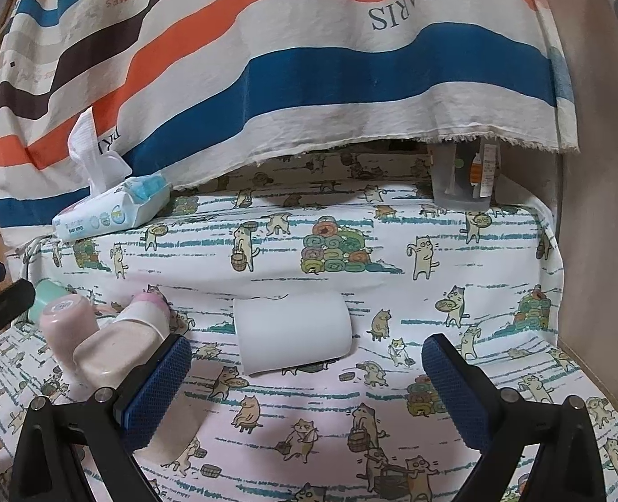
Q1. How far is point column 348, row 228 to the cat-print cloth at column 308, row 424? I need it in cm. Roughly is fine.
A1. Approx. 20 cm

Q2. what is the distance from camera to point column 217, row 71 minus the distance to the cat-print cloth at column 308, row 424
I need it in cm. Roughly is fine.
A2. Approx. 8 cm

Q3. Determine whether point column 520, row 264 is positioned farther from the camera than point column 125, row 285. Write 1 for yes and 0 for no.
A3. 0

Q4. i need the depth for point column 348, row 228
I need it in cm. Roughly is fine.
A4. Approx. 29 cm

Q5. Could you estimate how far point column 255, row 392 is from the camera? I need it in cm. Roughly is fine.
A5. Approx. 24 cm

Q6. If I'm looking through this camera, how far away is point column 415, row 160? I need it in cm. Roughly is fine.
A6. Approx. 41 cm

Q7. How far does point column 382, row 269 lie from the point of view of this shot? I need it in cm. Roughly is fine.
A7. Approx. 29 cm

